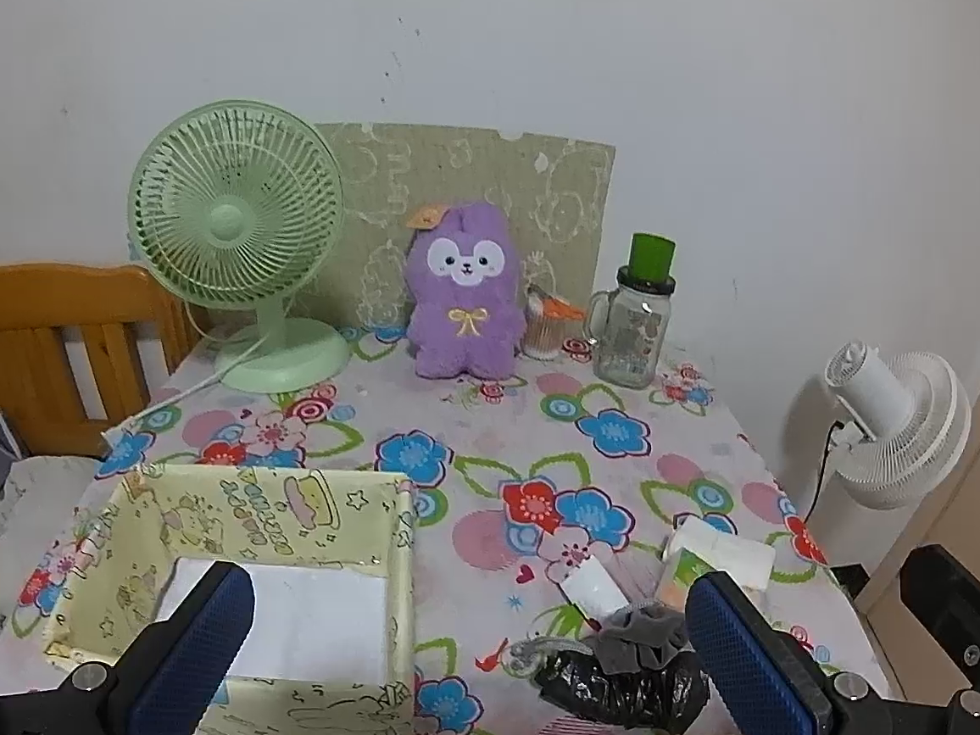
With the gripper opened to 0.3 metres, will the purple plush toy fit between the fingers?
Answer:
yes
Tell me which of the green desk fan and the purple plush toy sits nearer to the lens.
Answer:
Should be the green desk fan.
